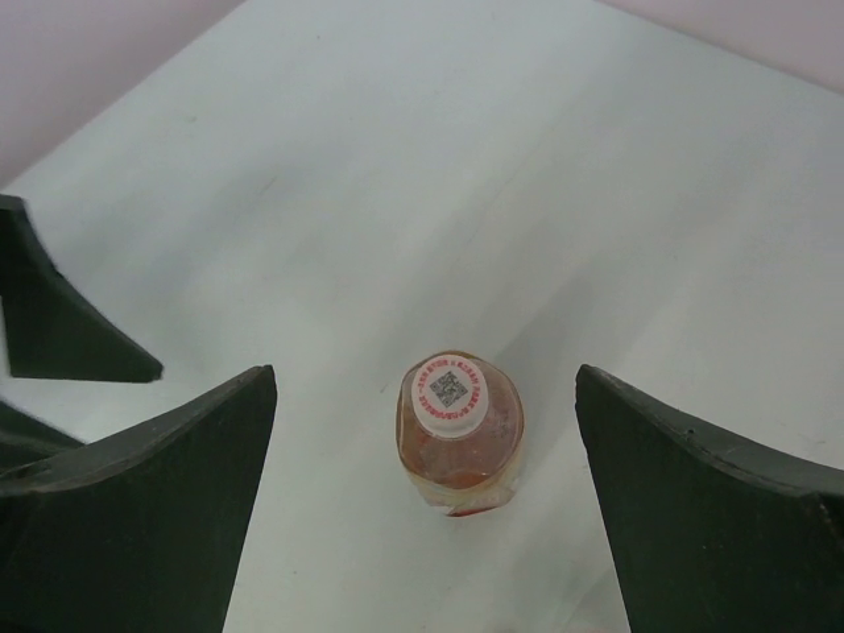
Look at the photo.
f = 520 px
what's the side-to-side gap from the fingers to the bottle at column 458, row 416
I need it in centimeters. 1.3 centimeters right
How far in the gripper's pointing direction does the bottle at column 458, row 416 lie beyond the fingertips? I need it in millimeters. 14 millimeters
